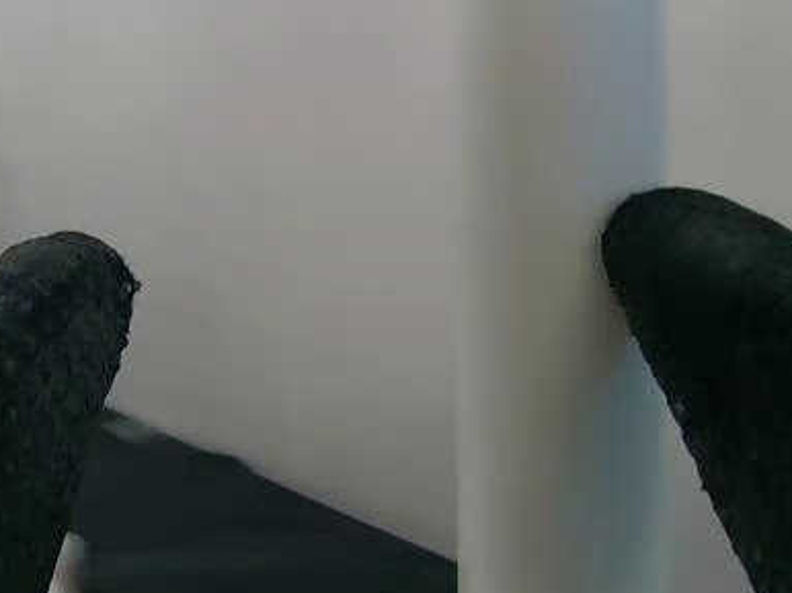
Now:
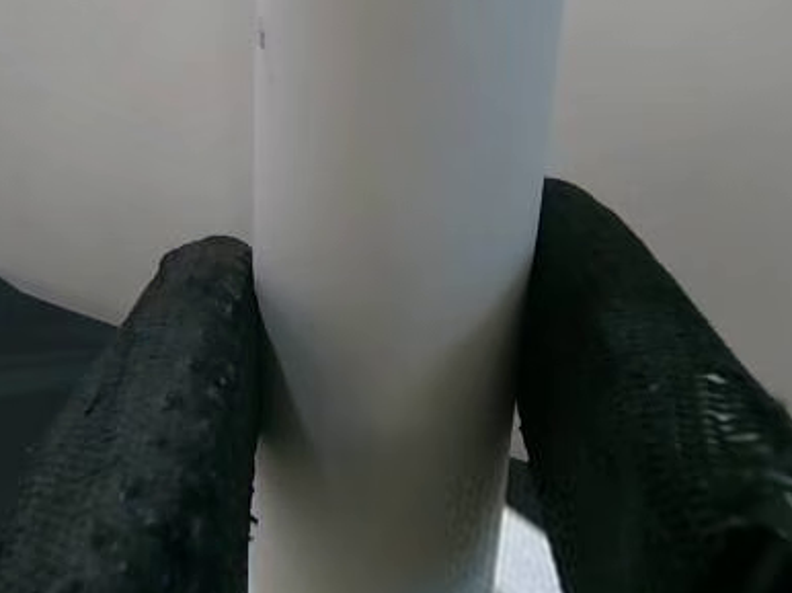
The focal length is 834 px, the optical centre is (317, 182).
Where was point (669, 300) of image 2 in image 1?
on the gripper
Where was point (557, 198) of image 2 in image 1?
on the gripper
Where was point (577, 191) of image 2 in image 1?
on the gripper
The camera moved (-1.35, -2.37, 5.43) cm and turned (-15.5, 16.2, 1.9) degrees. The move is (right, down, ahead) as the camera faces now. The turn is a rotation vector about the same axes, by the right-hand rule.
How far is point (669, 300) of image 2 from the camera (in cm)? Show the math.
In image 1: it moves with the camera, so can't triangulate
Depth by eye ~ 7.0 cm
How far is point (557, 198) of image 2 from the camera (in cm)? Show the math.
In image 1: it moves with the camera, so can't triangulate
Depth by eye ~ 8.6 cm
